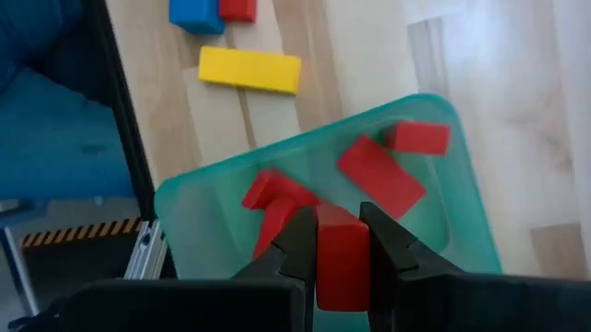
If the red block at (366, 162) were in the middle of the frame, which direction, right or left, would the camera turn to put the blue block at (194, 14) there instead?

Left

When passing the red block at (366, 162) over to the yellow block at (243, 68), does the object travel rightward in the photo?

No

